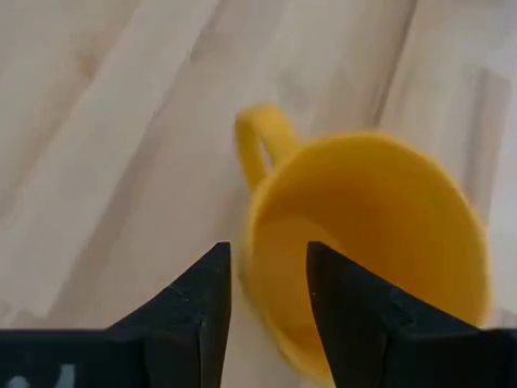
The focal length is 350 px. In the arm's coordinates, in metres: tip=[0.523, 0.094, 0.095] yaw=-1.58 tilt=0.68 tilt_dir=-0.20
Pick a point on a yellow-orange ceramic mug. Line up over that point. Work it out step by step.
Yellow-orange ceramic mug: pixel (356, 194)
Spot straight below the gripper: (229, 277)
Error right in the image ≈ 0.053 m
Error up in the image ≈ 0.034 m
Image right, in the arm's axes = (cos(yaw), sin(yaw)) = (cos(-1.58), sin(-1.58)) = (-0.009, -1.000)
Image up, in the arm's axes = (-sin(yaw), cos(yaw)) = (1.000, -0.009)
Move = error right * image right + error up * image up = 0.053 * (-0.009, -1.000) + 0.034 * (1.000, -0.009) = (0.034, -0.053) m
New position = tip + move = (0.523, 0.094) + (0.034, -0.053) = (0.557, 0.041) m
Length of the move = sqrt(0.034^2 + (-0.053)^2) = 0.063 m
Lined up before the move (within 0.02 m)? 0.063 >= 0.02, so no
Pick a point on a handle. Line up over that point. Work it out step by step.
Handle: pixel (262, 125)
Spot straight below the gripper: (229, 277)
Error right in the image ≈ 0.003 m
Error up in the image ≈ 0.057 m
Image right, in the arm's axes = (cos(yaw), sin(yaw)) = (cos(-1.58), sin(-1.58)) = (-0.009, -1.000)
Image up, in the arm's axes = (-sin(yaw), cos(yaw)) = (1.000, -0.009)
Move = error right * image right + error up * image up = 0.003 * (-0.009, -1.000) + 0.057 * (1.000, -0.009) = (0.057, -0.004) m
New position = tip + move = (0.523, 0.094) + (0.057, -0.004) = (0.580, 0.090) m
Length of the move = sqrt(0.057^2 + (-0.004)^2) = 0.057 m
Lined up before the move (within 0.02 m)? 0.057 >= 0.02, so no
